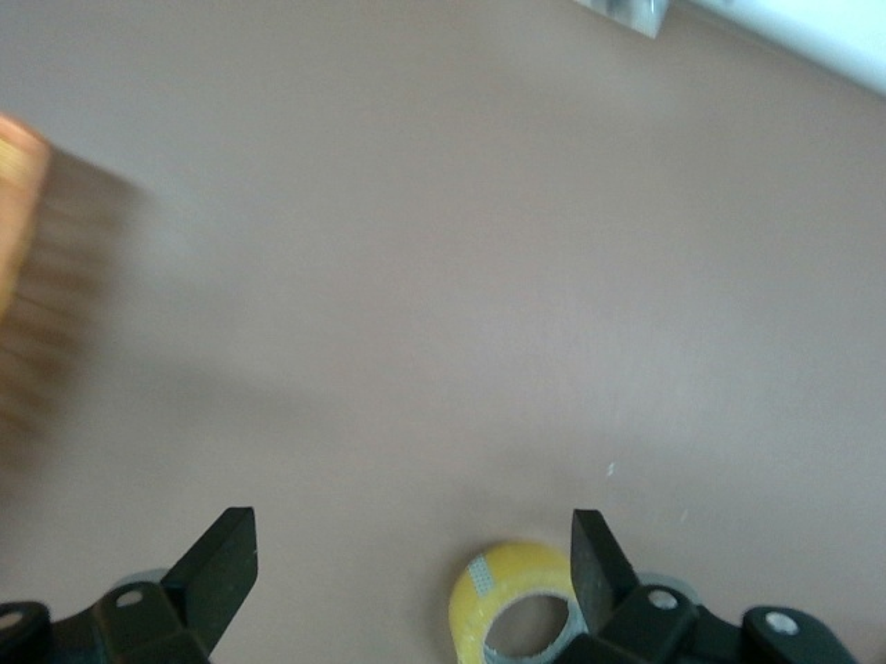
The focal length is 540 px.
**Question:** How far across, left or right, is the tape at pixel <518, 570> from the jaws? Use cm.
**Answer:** Right by 5.7 centimeters

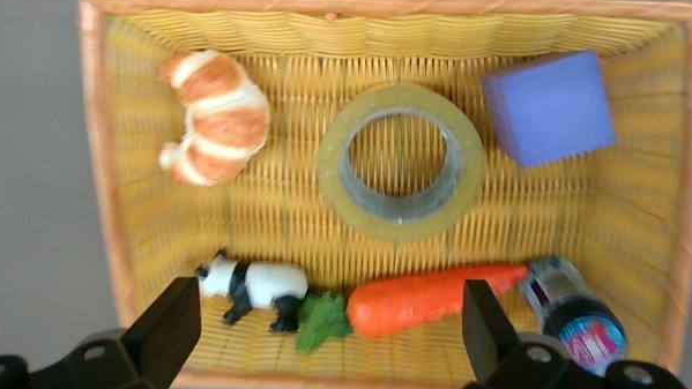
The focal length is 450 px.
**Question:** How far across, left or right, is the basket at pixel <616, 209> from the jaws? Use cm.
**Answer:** Right by 20.2 centimeters

